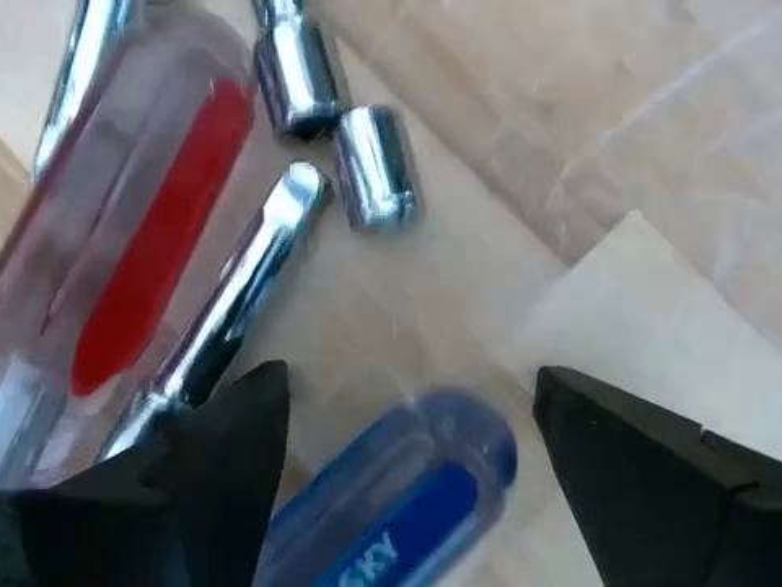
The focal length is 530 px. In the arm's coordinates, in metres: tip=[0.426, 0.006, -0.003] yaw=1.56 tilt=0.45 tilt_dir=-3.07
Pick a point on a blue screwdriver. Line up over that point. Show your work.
Blue screwdriver: at (386, 491)
Going straight down, the gripper lands at: (419, 385)
Gap right in the picture ≈ -0.007 m
Gap up in the picture ≈ -0.020 m
Picture right, in the arm's axes = (cos(yaw), sin(yaw)) = (cos(1.56), sin(1.56)) = (0.011, 1.000)
Picture up, in the arm's axes = (-sin(yaw), cos(yaw)) = (-1.000, 0.011)
Move = gap right × picture right + gap up × picture up = -0.007 × (0.011, 1.000) + (-0.020) × (-1.000, 0.011) = (0.020, -0.007) m
Target = tip + move = (0.426, 0.006) + (0.020, -0.007) = (0.446, -0.001) m
Length of the move = √(0.020² + (-0.007)²) = 0.021 m
Lined up before moving (within 0.02 m)? 0.021 ≥ 0.02, so no
